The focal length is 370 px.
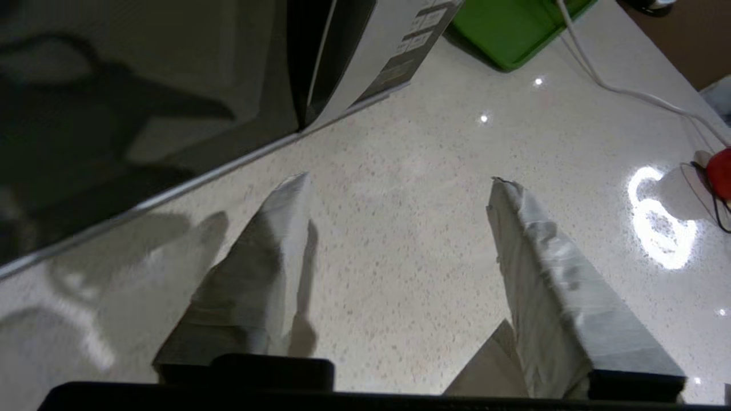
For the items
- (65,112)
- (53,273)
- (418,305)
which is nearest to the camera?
(65,112)

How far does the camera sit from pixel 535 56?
50.7 centimetres

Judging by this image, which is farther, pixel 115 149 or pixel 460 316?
pixel 460 316

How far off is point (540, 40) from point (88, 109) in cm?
54.5

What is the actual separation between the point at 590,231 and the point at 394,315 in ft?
0.852

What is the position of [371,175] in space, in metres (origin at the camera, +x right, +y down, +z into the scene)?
(0.004, -0.028, 0.329)

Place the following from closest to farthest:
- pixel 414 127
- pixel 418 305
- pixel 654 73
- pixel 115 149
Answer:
pixel 115 149, pixel 418 305, pixel 414 127, pixel 654 73

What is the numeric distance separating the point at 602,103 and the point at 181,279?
562mm

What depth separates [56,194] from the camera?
164mm

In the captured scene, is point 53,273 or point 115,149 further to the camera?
point 53,273

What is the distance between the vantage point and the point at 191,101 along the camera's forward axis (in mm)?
170

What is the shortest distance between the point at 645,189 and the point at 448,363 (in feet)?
1.225

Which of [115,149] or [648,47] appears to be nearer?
[115,149]

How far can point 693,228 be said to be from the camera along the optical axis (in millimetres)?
467

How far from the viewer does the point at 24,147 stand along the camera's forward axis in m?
0.133

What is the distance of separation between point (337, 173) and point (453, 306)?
0.486ft

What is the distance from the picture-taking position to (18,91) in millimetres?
115

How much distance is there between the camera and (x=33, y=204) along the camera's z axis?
0.160 m

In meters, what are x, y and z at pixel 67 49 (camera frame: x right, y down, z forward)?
(-0.093, -0.049, 0.114)

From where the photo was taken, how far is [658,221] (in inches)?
17.67

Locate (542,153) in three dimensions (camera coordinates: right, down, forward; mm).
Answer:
(203, -61, 427)

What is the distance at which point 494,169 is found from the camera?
0.388 m

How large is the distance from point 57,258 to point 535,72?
53.7cm
